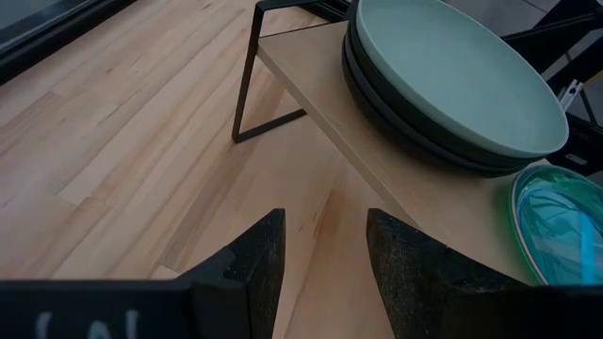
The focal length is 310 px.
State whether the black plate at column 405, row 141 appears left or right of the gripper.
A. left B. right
B. right
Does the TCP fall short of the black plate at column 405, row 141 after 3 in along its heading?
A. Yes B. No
A. Yes
